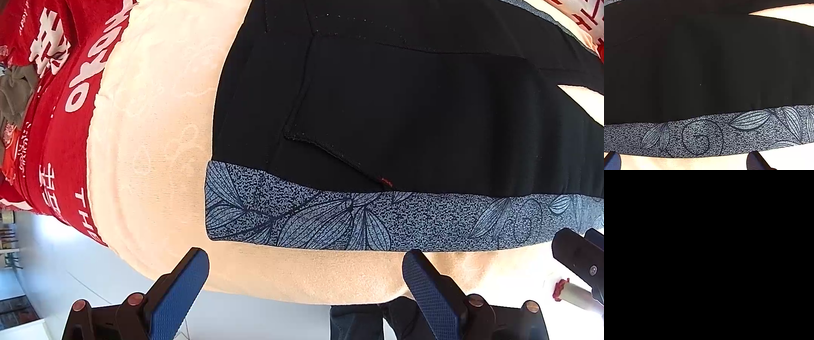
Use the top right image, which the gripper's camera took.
<question>Guess how far the surface at (x=688, y=13) is from the lens.</question>
<answer>21.6 centimetres</answer>
<question>How far away from the viewer does the surface at (x=755, y=8) sit?</question>
<answer>21.3 centimetres</answer>
<question>Estimate the true distance between the surface at (x=694, y=161) and the surface at (x=621, y=62).</question>
<answer>18.8 centimetres</answer>
<question>At what distance from the camera does the surface at (x=694, y=161) appear?</question>
<answer>19.0 centimetres</answer>
<question>From the camera, how far is the surface at (x=699, y=107)?</question>
<answer>17.9 centimetres</answer>
<question>What is the distance between the camera and the surface at (x=621, y=62)?</question>
<answer>20.5 centimetres</answer>
<question>Straight-line distance, the surface at (x=755, y=8) to the surface at (x=654, y=67)?</question>
<answer>18.4 centimetres</answer>
